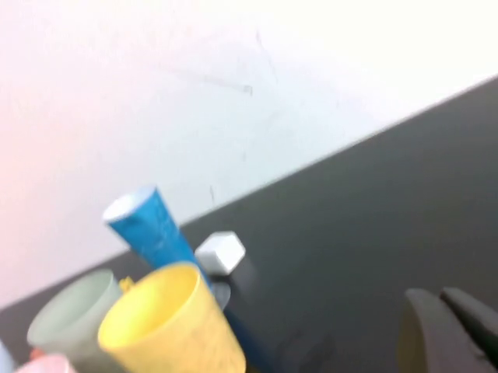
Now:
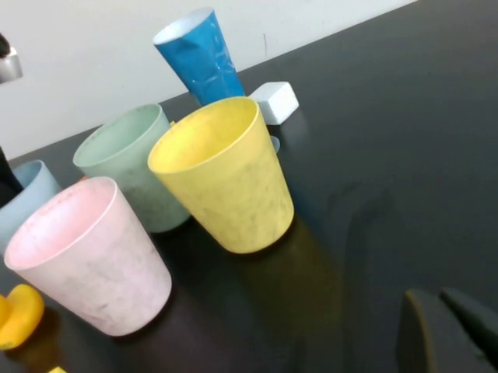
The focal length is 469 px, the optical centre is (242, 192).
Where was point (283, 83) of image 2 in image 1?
[229, 233]
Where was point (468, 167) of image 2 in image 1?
[393, 308]
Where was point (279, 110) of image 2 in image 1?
[227, 261]
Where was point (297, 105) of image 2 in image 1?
[244, 253]
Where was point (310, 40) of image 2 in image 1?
[251, 189]
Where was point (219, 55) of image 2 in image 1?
[164, 224]
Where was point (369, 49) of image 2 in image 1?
[301, 196]
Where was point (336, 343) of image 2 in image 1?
out of view
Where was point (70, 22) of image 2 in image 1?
[28, 193]
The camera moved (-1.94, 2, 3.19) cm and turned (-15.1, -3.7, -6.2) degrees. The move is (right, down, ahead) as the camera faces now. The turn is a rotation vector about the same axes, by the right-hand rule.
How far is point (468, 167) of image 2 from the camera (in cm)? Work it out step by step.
In image 1: (393, 308)
Lens distortion: small
Corrected for the turn = (393, 308) rotated by (15.1, 3.7, 6.2) degrees = (415, 200)
Shift in x = 415 - 468 = -53 px
Pixels from centre = 415 - 242 = 173 px
Depth = (focal length * move right - pixels from centre * move ahead) / shift = (469 * (-1.94) - 173 * 3.19) / (-53) = (-909.86 - 551.87) / (-53) = -1461.73 / (-53) = 27.6 cm
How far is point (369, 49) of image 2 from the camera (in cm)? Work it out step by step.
In image 1: (301, 196)
Lens distortion: small
Corrected for the turn = (301, 196) rotated by (15.1, 3.7, 6.2) degrees = (341, 78)
Shift in y = 78 - 49 = 29 px
Pixels from centre = 78 - 192 = -114 px
Depth = (focal length * move down - pixels from centre * move ahead) / shift = (469 * 2 - (-114) * 3.19) / 29 = (938 - (-363.66)) / 29 = 1301.66 / 29 = 44.9 cm
